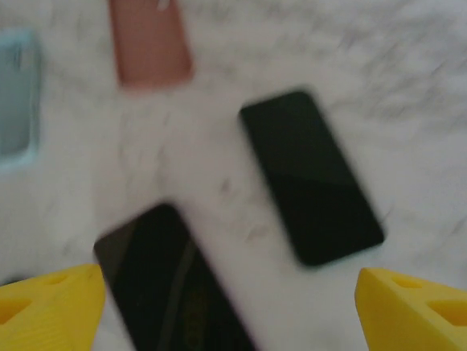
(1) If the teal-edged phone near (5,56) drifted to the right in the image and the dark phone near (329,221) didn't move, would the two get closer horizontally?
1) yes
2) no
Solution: 1) yes
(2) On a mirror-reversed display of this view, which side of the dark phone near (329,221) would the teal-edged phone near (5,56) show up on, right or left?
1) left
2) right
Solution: 2) right
